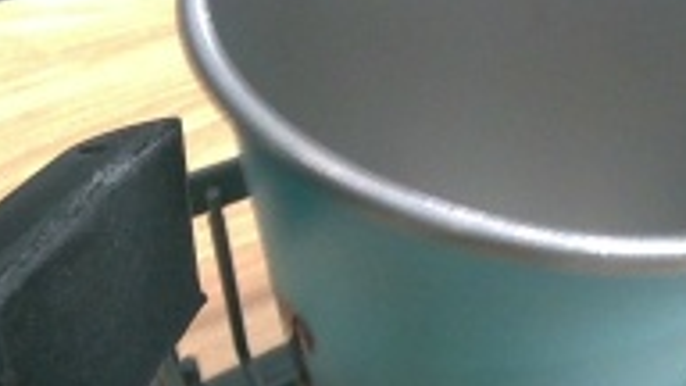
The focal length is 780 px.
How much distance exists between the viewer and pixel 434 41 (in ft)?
0.437

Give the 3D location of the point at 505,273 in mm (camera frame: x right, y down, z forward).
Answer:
(14, 7, 65)

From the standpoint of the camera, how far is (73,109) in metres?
0.322

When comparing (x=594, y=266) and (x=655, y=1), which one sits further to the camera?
(x=655, y=1)

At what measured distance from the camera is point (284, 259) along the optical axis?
9.2 cm

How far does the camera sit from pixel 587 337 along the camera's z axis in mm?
72

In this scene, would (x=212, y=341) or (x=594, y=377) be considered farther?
(x=212, y=341)

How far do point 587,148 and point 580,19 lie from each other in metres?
0.024

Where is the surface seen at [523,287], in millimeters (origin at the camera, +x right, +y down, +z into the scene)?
(16, 8, 66)

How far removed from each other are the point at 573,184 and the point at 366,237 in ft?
0.276

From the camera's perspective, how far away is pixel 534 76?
0.137 metres

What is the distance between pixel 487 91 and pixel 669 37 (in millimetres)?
34

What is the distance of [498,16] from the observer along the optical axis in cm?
13.2

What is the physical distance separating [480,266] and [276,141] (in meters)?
0.021

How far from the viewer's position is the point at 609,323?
70mm

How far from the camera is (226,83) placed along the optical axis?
0.076 m

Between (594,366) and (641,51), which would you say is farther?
(641,51)

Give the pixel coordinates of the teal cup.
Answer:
(527, 226)
